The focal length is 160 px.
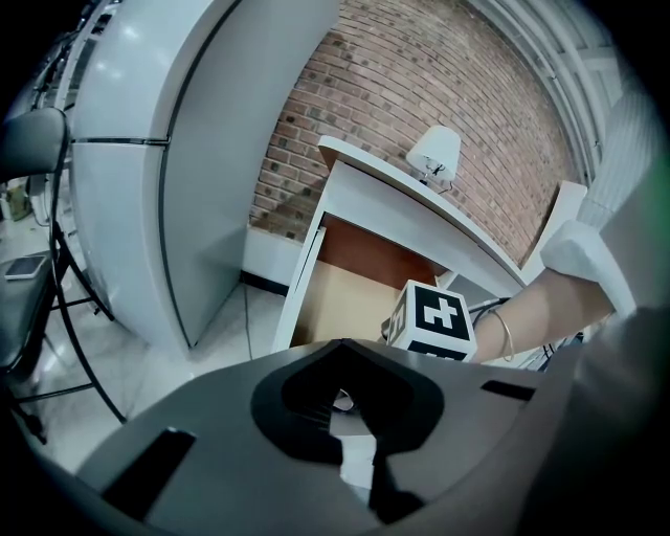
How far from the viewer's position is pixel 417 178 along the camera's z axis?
69.5 cm

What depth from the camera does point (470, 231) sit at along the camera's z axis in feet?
0.659

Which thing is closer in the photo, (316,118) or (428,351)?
(428,351)

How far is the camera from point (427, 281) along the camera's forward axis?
34.5 cm

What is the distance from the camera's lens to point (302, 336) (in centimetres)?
27.6

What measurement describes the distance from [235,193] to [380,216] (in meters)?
0.534

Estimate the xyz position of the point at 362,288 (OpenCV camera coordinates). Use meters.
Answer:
(0.058, 0.058, 0.365)

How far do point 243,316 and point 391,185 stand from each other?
2.759 ft

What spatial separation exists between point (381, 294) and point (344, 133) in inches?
27.47

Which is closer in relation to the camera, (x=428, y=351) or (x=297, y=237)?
(x=428, y=351)

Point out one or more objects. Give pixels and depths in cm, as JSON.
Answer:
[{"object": "small white lamp", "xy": [439, 155], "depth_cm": 45.0}]

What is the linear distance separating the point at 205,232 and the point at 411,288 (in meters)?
0.557

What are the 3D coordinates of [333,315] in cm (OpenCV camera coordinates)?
(-0.9, 10.7, 31.6)

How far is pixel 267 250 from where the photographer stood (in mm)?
813

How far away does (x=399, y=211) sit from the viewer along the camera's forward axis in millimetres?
236

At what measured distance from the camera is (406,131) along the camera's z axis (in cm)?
58.5

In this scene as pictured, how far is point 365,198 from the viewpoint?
228 millimetres
